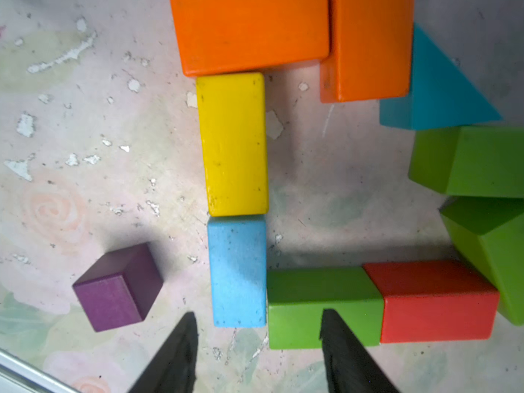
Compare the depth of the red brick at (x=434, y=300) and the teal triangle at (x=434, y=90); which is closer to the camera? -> the teal triangle
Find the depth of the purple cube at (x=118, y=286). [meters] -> approx. 0.125 meters
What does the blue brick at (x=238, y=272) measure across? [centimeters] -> approx. 2.8 centimeters
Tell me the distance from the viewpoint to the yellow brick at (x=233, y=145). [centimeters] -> approx. 10.8 centimeters
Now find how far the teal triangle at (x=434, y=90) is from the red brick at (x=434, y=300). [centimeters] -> approx. 9.9 centimeters
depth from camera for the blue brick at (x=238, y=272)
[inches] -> approx. 4.9 inches
